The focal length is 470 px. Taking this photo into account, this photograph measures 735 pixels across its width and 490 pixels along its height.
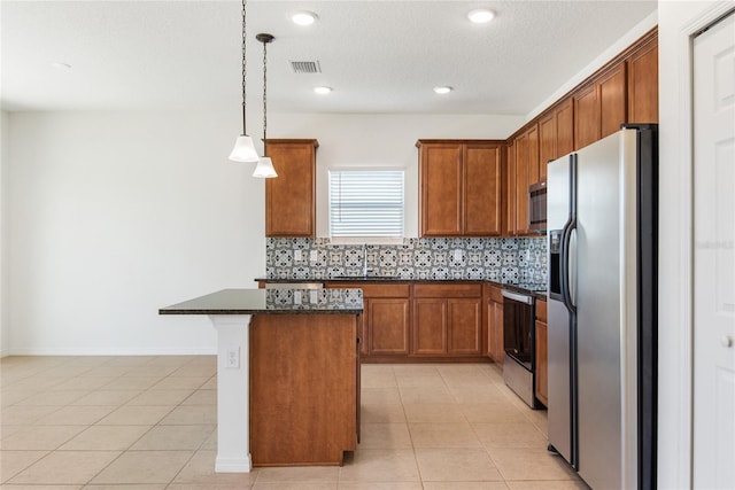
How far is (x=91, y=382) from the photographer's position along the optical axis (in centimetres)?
432

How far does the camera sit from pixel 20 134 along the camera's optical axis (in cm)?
541

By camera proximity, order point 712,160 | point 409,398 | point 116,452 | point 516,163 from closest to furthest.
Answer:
point 712,160 < point 116,452 < point 409,398 < point 516,163

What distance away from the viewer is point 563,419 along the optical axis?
2.62 m

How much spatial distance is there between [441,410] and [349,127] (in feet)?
11.0

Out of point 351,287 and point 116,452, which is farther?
point 351,287

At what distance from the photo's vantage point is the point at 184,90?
459 cm

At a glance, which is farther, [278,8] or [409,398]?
[409,398]

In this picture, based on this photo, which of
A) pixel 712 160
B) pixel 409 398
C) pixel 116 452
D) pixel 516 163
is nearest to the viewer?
pixel 712 160

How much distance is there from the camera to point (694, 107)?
192cm

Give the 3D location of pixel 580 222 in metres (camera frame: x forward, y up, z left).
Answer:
(2.41, 0.12, -1.10)

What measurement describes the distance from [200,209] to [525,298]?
12.2ft

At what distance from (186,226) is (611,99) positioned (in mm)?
4464

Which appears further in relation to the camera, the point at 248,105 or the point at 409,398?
the point at 248,105

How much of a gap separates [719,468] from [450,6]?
2.78 m

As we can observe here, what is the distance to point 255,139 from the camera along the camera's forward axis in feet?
17.8

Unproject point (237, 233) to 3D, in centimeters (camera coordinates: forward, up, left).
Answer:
(544, 13, 152)

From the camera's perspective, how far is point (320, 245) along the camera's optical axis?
5504mm

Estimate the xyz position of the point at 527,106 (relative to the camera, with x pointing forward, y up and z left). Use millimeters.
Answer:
(5129, 1526, -1759)

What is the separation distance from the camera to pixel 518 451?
2.86 meters

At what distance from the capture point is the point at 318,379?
2639 millimetres

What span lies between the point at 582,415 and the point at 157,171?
4.97 meters

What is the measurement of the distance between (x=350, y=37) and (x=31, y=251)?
4563mm
